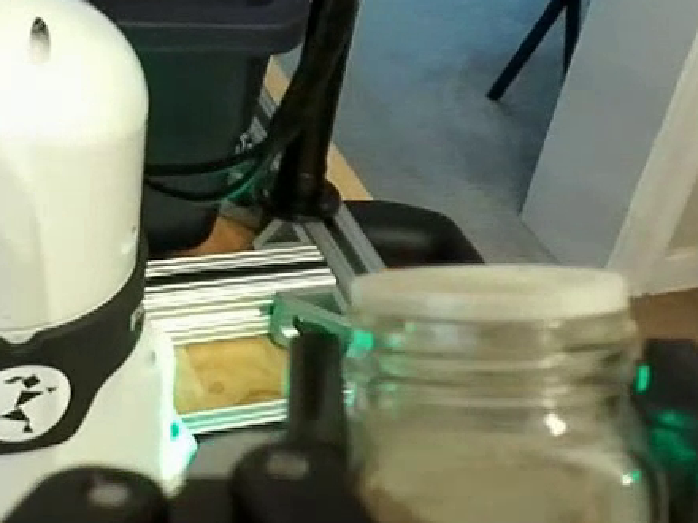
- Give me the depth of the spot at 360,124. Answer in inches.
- Looks like 97.3 in.
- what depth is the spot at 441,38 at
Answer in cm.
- About 284.5 cm.
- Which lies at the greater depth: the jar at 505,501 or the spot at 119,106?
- It's the spot at 119,106.
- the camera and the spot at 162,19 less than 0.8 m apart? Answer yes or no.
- Yes.
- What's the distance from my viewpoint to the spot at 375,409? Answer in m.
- 0.160 m from the camera.
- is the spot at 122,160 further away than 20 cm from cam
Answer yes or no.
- Yes.
